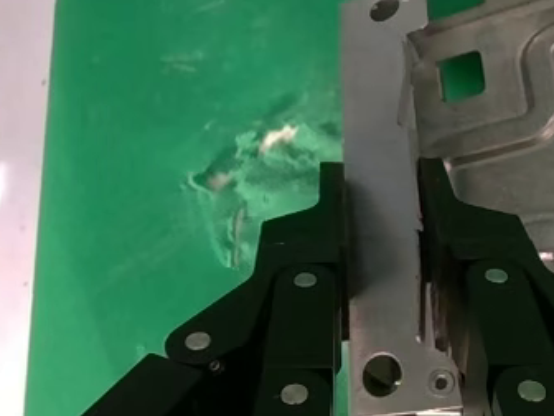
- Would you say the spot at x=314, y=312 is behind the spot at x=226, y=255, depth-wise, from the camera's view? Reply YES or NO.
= NO
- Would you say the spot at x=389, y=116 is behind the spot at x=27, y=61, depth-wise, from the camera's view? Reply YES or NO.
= NO
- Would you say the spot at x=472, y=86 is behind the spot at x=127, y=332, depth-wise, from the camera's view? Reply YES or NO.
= NO
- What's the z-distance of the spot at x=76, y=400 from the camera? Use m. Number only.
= 0.253
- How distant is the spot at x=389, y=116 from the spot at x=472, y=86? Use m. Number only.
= 0.036
